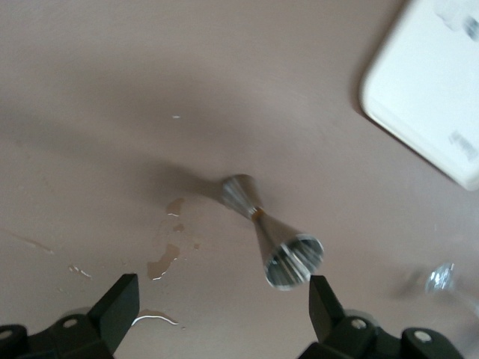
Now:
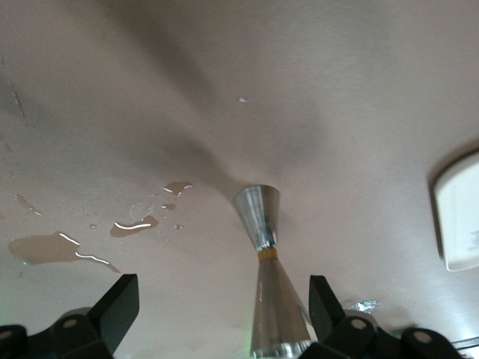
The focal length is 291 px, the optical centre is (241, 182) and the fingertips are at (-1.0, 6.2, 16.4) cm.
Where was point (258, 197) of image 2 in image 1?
[234, 184]
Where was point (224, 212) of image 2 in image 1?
[221, 213]
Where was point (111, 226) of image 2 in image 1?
[147, 269]
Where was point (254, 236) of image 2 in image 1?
[243, 212]
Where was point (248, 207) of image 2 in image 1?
[230, 195]
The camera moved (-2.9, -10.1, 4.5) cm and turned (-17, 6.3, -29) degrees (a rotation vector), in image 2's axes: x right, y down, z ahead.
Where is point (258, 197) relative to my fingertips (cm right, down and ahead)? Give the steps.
In image 1: (234, 184)
Lens distortion: small
Without the rotation = (234, 184) rotated by (17, -6.3, 29) degrees = (224, 86)
Shift in y = 86 − 197 = -111 px
Pixels from centre = 86 − 182 = -96 px
Depth = (focal length × move down − pixels from centre × move ahead) ÷ shift = (291 × (-10.1) − (-96) × 4.5) ÷ (-111) = (-2939.1 − (-432)) ÷ (-111) = -2507.1 ÷ (-111) = 22.6 cm
Right of the camera = (x − centre x) × depth ÷ focal length = (258 − 241) × 22.6 ÷ 291 = 1.3 cm
Down from the camera = (y − centre y) × depth ÷ focal length = (197 − 182) × 22.6 ÷ 291 = 1.2 cm
Offset = (right, down, depth) − fingertips = (1.3, 1.2, 22.6) − (-1.0, 6.2, 16.4) = (2.3, -5.0, 6.2) cm
Between the fingers? no
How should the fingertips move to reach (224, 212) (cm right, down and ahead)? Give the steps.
In image 1: (221, 213)
Lens distortion: small
Without the rotation = (221, 213) rotated by (17, -6.3, 29) degrees = (198, 107)
Shift in y = 107 − 212 = -105 px
Pixels from centre = 107 − 182 = -75 px
Depth = (focal length × move down − pixels from centre × move ahead) ÷ shift = (291 × (-10.1) − (-75) × 4.5) ÷ (-105) = (-2939.1 − (-337.5)) ÷ (-105) = -2601.6 ÷ (-105) = 24.8 cm
Right of the camera = (x − centre x) × depth ÷ focal length = (224 − 241) × 24.8 ÷ 291 = -1.4 cm
Down from the camera = (y − centre y) × depth ÷ focal length = (212 − 182) × 24.8 ÷ 291 = 2.6 cm
Offset = (right, down, depth) − fingertips = (-1.4, 2.6, 24.8) − (-1.0, 6.2, 16.4) = (-0.4, -3.6, 8.4) cm
Between the fingers? no
